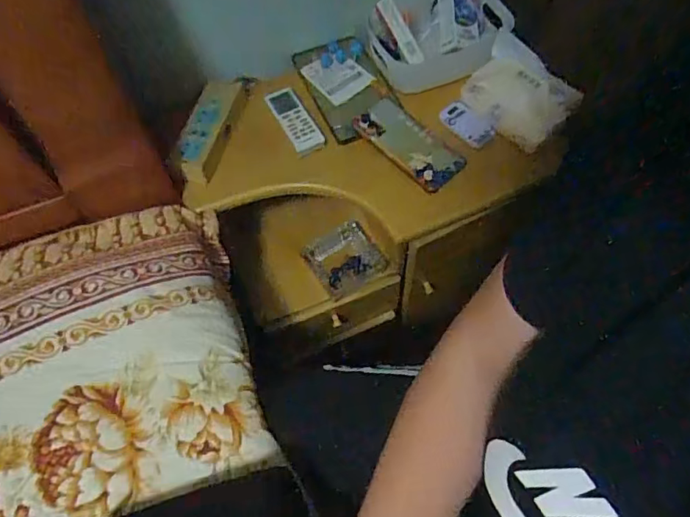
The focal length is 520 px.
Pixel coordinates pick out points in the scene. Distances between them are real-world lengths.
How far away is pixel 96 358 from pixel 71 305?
72 mm

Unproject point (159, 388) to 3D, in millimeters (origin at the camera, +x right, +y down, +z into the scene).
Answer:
(-201, 141, 560)

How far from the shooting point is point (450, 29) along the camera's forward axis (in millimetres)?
798

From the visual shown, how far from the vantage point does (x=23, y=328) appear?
1.906 ft

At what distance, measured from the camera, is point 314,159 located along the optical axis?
778mm

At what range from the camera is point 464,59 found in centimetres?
80.8

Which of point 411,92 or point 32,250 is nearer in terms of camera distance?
point 32,250

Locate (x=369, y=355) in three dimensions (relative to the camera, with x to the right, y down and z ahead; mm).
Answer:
(45, 182, 964)

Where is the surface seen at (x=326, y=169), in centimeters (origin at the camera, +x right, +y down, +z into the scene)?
(-2.8, -13.7, 79.4)

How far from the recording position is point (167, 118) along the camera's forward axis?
70.9cm

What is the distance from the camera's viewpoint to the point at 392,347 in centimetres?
97.1

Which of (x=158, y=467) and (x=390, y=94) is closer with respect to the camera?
(x=158, y=467)

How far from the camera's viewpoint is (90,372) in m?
0.564

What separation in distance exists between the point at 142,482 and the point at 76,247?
0.982 feet

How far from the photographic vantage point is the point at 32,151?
580 millimetres

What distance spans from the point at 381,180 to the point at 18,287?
50.6cm

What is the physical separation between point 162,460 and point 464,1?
29.55 inches

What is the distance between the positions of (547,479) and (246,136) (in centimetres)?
64.9

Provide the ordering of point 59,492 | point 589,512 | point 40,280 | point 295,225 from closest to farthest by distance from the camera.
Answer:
point 589,512, point 59,492, point 40,280, point 295,225

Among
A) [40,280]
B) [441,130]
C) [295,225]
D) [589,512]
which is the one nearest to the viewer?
[589,512]

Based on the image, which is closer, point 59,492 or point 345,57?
point 59,492

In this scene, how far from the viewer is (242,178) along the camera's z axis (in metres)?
0.778

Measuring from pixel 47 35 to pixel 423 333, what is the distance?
0.736m
